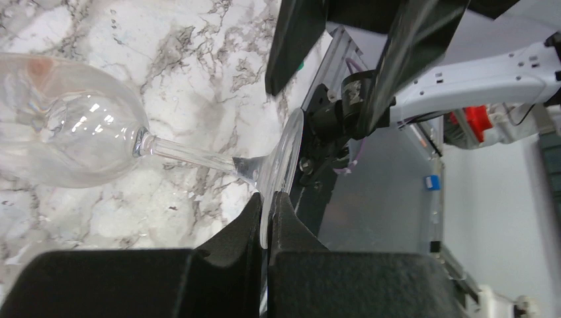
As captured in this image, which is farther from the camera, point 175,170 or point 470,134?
point 470,134

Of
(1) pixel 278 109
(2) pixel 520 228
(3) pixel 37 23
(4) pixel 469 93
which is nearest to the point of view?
(3) pixel 37 23

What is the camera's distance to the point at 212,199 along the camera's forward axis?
0.350m

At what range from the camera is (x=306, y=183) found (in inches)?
18.01

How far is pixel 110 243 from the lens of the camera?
26.6cm

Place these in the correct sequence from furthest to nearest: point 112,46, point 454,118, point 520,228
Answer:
point 520,228 → point 454,118 → point 112,46

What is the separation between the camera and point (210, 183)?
35.4cm

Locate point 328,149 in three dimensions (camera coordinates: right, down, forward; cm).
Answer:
(7.9, -2.3, 49.9)

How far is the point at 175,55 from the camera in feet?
1.189

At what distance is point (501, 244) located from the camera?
6.395ft

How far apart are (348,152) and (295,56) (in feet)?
1.444

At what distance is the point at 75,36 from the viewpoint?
0.944 ft

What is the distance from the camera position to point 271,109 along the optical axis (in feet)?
1.503

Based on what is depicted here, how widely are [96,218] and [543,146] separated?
2871 mm

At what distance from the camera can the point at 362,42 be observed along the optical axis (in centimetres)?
69.3

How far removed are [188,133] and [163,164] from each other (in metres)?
0.052

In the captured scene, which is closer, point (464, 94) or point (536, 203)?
point (464, 94)

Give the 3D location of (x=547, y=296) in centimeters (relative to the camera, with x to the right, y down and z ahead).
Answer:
(151.6, 76.8, 163.2)

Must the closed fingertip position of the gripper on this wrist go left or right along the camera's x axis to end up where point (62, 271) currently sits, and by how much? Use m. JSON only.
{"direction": "left", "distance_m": 0.017}

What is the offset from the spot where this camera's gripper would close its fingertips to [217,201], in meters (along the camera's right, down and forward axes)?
(-0.074, 0.030, 0.204)

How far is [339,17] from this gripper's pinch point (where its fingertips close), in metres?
0.115

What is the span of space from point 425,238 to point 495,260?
1668 millimetres

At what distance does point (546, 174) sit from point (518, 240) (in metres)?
0.547

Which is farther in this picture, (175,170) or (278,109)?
(278,109)

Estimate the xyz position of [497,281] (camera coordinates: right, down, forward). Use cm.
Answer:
(138.7, 76.9, 183.5)

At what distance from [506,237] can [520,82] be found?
211.9cm

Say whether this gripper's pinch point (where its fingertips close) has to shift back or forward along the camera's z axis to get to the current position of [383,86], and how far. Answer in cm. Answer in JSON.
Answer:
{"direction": "back", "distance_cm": 3.9}
